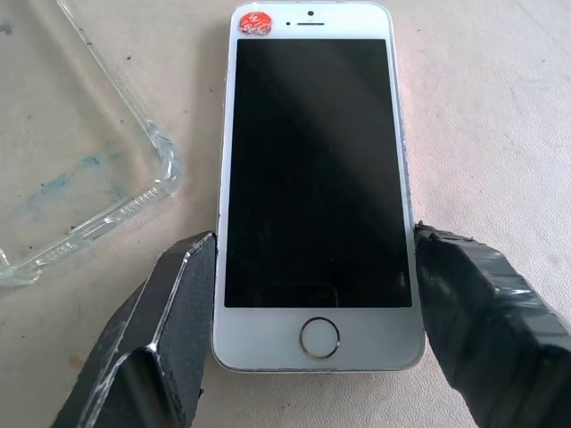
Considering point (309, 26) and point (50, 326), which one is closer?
point (50, 326)

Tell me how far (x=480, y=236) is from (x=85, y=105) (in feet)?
0.447

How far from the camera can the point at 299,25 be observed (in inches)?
4.80

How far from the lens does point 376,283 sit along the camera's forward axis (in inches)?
3.73

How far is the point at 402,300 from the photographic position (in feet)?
0.305

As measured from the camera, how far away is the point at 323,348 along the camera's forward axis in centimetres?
9.0

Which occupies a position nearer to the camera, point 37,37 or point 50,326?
point 50,326

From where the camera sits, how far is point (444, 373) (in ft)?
0.268

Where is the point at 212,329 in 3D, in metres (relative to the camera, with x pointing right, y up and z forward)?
(-0.018, -0.031, 0.093)

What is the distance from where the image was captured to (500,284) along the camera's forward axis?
0.065 metres

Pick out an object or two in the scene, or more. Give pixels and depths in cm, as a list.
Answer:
- slim white smartphone (315,187): 10.5 cm

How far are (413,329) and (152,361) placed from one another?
0.065 m

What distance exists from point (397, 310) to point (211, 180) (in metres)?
0.066

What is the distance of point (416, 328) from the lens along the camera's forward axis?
9.1 cm

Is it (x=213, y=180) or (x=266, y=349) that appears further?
(x=213, y=180)

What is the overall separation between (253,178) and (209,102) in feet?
0.115

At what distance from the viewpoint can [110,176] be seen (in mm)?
111

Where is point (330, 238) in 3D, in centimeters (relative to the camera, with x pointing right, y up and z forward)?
(1.4, -0.7, 10.0)
